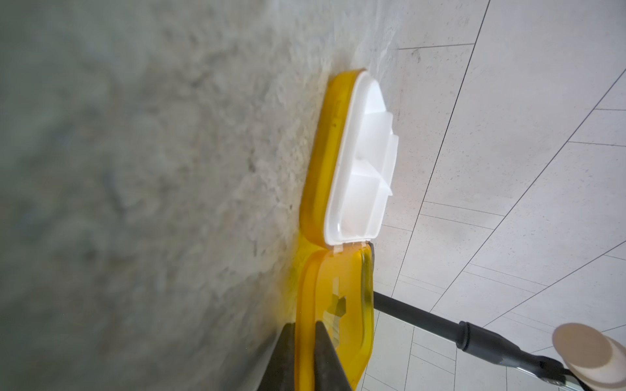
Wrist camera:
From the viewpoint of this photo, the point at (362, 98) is 8 cm away.
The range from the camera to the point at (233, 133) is 5 cm.
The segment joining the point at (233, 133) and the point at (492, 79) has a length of 31 cm.
